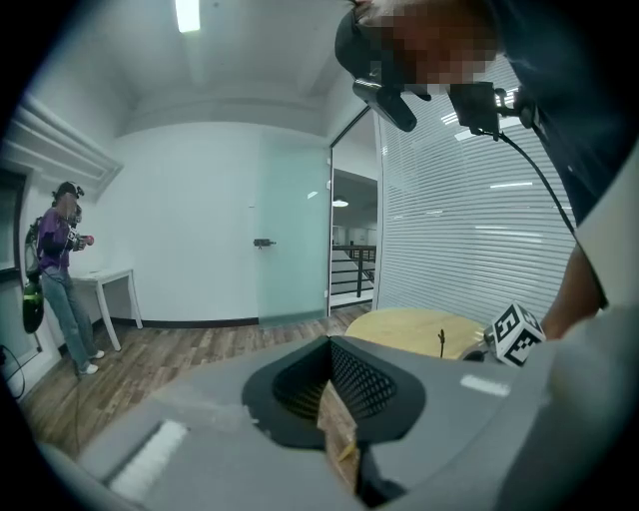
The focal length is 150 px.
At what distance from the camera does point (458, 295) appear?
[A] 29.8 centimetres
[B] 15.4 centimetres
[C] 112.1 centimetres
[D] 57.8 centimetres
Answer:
D
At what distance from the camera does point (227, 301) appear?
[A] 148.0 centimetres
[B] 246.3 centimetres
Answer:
A
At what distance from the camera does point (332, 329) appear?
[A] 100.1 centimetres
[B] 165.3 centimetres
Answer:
B
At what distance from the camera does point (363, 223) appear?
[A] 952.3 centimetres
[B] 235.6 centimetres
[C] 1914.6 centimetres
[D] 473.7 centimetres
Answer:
B
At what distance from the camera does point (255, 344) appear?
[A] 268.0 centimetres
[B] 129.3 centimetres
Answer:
B
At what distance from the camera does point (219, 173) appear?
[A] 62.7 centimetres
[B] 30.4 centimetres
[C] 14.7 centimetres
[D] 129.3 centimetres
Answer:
D
